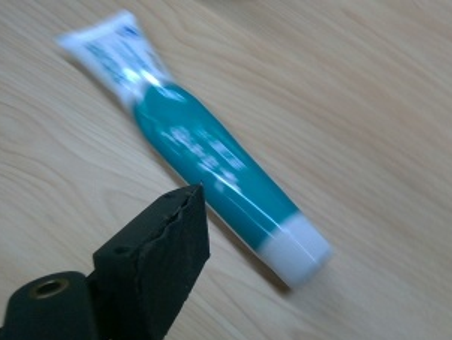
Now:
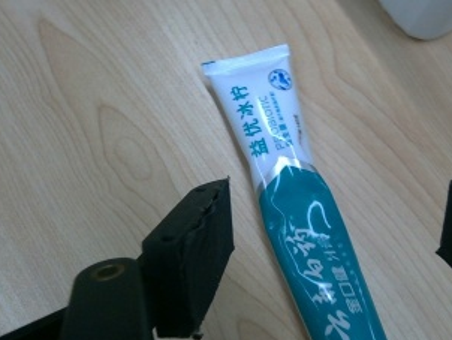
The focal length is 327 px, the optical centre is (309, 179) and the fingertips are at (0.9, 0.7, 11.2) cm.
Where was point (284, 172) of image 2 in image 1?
[149, 90]
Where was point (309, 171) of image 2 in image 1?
[171, 85]
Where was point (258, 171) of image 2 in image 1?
[125, 97]
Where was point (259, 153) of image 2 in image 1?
[122, 83]
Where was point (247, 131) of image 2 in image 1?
[107, 69]
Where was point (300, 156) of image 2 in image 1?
[160, 76]
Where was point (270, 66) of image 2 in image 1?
[117, 26]
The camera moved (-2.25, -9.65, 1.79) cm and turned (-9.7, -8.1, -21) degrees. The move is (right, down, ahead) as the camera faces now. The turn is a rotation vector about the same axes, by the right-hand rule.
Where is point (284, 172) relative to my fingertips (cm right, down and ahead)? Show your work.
Match in image 1: (149, 90)
Lens distortion: small
With the camera's turn undone = (149, 90) rotated by (9.7, 8.1, 21) degrees = (245, -11)
Disparity in y = -11 − 172 = -183 px
Pixels from centre = -11 − 179 = -190 px
Depth = (focal length × move down − pixels from centre × move ahead) ÷ disparity = (327 × (-9.65) − (-190) × 1.79) ÷ (-183) = (-3155.55 − (-340.1)) ÷ (-183) = -2815.45 ÷ (-183) = 15.4 cm
Right of the camera = (x − centre x) × depth ÷ focal length = (284 − 309) × 15.4 ÷ 327 = -1.2 cm
Down from the camera = (y − centre y) × depth ÷ focal length = (172 − 179) × 15.4 ÷ 327 = -0.3 cm
Offset = (right, down, depth) − fingertips = (-1.2, -0.3, 15.4) − (0.9, 0.7, 11.2) = (-2.1, -1.0, 4.2) cm
Between the fingers? no
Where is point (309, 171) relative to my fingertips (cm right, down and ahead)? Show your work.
Match in image 1: (171, 85)
Lens distortion: small
With the camera's turn undone = (171, 85) rotated by (9.7, 8.1, 21) degrees = (267, -10)
Disparity in y = -10 − 171 = -181 px
Pixels from centre = -10 − 179 = -189 px
Depth = (focal length × move down − pixels from centre × move ahead) ÷ disparity = (327 × (-9.65) − (-189) × 1.79) ÷ (-181) = (-3155.55 − (-338.31)) ÷ (-181) = -2817.24 ÷ (-181) = 15.6 cm
Right of the camera = (x − centre x) × depth ÷ focal length = (309 − 309) × 15.6 ÷ 327 = 0.0 cm
Down from the camera = (y − centre y) × depth ÷ focal length = (171 − 179) × 15.6 ÷ 327 = -0.4 cm
Offset = (right, down, depth) − fingertips = (0.0, -0.4, 15.6) − (0.9, 0.7, 11.2) = (-0.9, -1.1, 4.4) cm
Between the fingers? no
